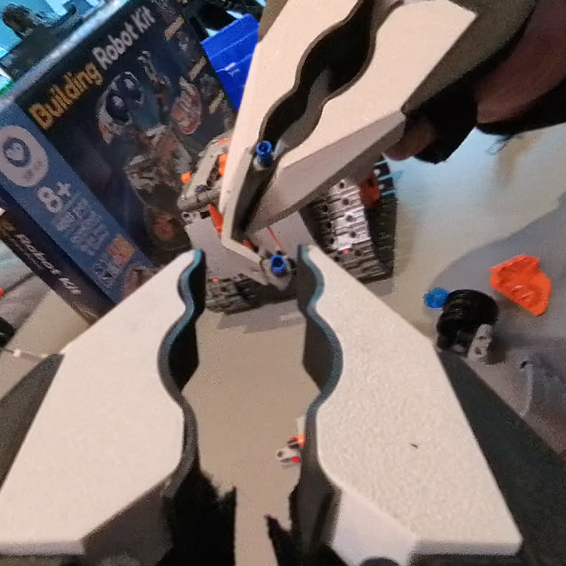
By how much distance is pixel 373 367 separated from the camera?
0.09m

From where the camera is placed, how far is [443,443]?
76 mm

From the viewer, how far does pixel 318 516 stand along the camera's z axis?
0.07 metres

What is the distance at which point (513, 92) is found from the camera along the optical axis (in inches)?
8.67

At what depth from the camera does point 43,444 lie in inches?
2.84

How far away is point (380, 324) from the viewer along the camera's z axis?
10.3cm

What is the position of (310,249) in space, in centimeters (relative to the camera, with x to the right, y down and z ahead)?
(0.7, -0.8, 13.2)

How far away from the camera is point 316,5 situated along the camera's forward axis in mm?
184

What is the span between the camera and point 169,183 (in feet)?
1.68

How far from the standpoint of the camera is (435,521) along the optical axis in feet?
0.21
